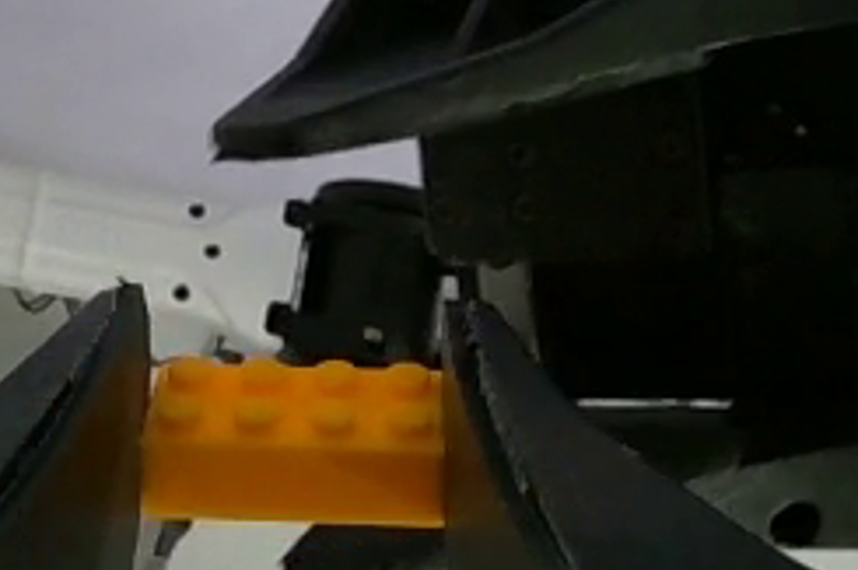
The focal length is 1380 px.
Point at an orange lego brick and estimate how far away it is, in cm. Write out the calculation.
Position in the image: (295, 445)
Endpoints: (290, 521), (296, 364)
Apparent size = √((296 − 290)² + (521 − 364)²) = 157 px
Physical size ≈ 1.7 cm
Depth = focal length × physical size / apparent size = 1380 × 1.7 / 157 = 14.9 cm
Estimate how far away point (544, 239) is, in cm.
23.8
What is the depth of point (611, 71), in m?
0.186
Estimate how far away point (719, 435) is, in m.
0.209
